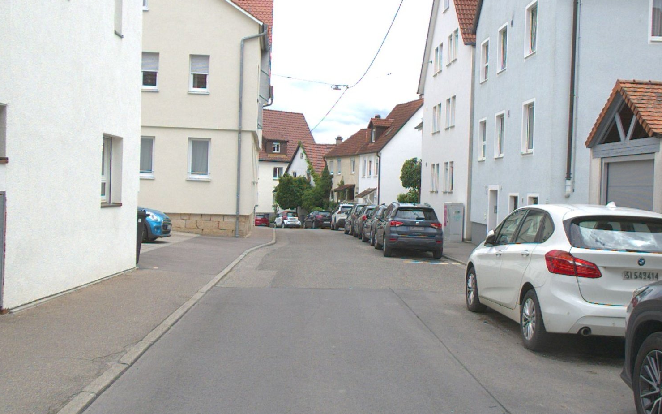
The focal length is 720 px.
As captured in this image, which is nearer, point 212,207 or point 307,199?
point 212,207

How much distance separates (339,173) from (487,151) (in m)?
41.3

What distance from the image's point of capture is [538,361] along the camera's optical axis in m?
7.41

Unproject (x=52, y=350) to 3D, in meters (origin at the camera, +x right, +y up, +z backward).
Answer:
(-2.64, -1.29, -6.87)

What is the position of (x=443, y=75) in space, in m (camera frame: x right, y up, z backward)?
(5.37, 5.92, -34.26)

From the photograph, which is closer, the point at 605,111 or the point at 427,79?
the point at 605,111

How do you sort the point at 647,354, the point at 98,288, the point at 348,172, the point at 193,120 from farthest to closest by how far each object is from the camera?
the point at 348,172
the point at 193,120
the point at 98,288
the point at 647,354

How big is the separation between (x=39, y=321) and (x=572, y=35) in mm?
15444

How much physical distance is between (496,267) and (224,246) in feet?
44.3

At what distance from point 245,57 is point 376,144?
109ft

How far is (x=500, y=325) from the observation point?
9322 millimetres

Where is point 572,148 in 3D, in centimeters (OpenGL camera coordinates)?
(635, 147, -1892)

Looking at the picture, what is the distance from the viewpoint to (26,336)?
24.1ft

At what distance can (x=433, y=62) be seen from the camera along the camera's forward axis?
37035 millimetres

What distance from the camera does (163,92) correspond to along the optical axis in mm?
26294

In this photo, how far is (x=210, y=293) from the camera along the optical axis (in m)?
11.7

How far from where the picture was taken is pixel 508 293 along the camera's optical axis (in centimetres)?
893

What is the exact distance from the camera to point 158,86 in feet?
86.8

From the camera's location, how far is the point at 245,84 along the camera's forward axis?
87.1 feet

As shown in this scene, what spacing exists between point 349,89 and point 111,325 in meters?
31.0

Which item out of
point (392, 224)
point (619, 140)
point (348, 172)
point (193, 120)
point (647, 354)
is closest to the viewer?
point (647, 354)

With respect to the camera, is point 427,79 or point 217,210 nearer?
point 217,210

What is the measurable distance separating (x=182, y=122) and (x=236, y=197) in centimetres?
326
